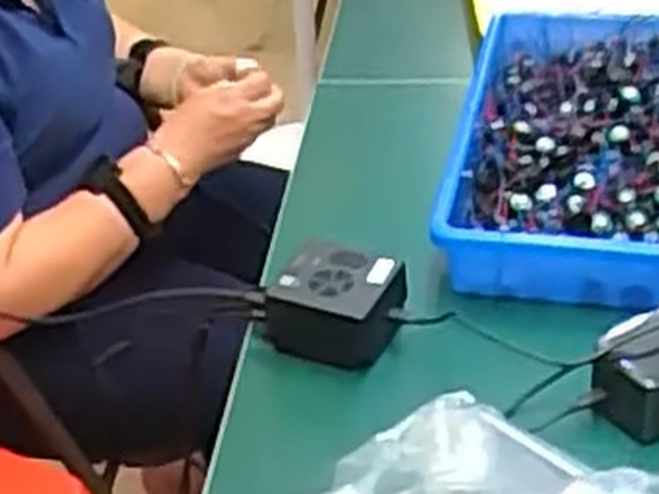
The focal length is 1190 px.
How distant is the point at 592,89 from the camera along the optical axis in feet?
3.320

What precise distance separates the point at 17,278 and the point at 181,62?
417 millimetres

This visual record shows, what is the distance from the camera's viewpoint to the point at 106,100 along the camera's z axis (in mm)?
1317

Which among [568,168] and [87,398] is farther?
[87,398]

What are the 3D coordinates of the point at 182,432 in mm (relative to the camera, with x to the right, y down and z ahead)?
(-150, 190, 1219)

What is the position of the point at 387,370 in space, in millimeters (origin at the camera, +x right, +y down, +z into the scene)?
(40, 85, 820)

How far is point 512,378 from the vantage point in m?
0.773

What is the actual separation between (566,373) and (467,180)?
0.258 meters

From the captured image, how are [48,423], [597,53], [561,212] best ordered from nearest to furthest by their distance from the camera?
[561,212] → [597,53] → [48,423]

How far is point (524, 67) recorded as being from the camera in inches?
43.94

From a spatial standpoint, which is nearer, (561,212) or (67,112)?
(561,212)

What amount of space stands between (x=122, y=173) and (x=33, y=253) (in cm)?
12.6

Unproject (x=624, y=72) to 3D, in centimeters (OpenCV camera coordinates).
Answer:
(25.1, -14.9, 101.7)

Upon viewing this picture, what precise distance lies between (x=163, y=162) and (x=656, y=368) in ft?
1.911

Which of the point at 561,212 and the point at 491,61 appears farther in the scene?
the point at 491,61

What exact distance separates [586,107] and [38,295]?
1.652 feet

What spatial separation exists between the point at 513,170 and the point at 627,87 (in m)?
0.130

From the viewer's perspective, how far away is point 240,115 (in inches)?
47.92

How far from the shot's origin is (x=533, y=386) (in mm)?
768

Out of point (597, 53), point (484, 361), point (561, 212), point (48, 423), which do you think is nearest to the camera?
point (484, 361)

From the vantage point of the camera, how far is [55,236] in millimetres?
1088

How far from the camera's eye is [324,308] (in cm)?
80.9

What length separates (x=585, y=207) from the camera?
2.956 feet
